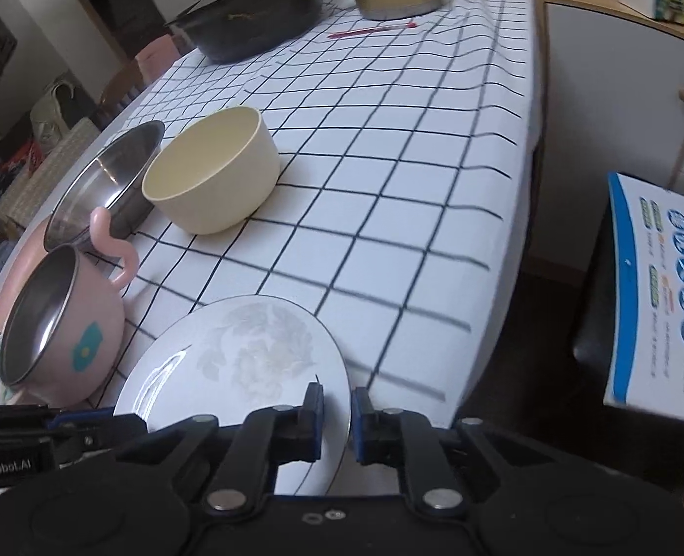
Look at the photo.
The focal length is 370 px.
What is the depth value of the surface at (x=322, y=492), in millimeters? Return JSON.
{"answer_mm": 131}
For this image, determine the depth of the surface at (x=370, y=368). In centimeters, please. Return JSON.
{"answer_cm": 18.0}
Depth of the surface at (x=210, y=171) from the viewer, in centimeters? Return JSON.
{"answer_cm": 31.2}
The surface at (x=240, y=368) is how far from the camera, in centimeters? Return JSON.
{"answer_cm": 18.1}
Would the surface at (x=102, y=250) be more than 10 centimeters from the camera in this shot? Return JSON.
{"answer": true}
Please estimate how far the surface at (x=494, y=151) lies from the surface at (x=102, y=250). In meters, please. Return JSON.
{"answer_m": 0.293}
